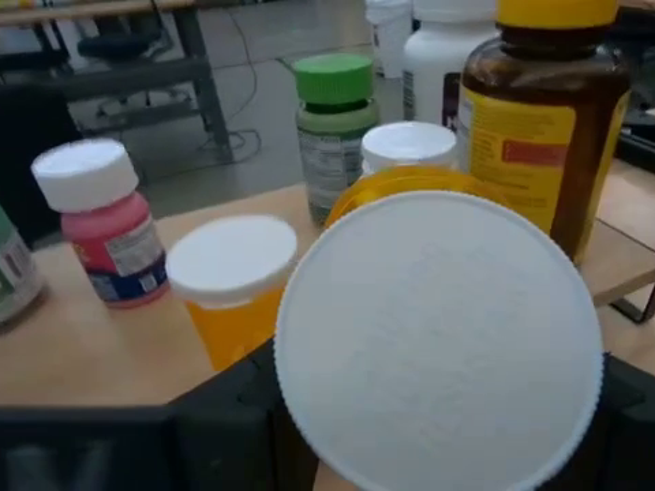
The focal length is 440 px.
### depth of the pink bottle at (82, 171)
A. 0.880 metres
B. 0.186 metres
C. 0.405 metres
B

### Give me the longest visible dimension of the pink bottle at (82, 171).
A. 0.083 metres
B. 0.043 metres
A

